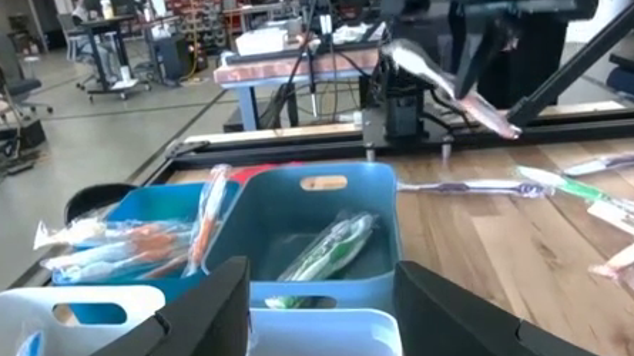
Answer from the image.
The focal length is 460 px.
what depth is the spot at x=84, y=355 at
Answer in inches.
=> It's about 12.4 in away.
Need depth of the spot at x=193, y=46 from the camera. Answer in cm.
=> Estimated at 508.6 cm.
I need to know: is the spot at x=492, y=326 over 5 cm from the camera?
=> Yes
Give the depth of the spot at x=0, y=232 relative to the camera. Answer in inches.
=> I'd estimate 102.5 in.
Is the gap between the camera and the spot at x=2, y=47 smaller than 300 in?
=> Yes
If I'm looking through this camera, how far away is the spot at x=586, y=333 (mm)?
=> 333 mm from the camera.
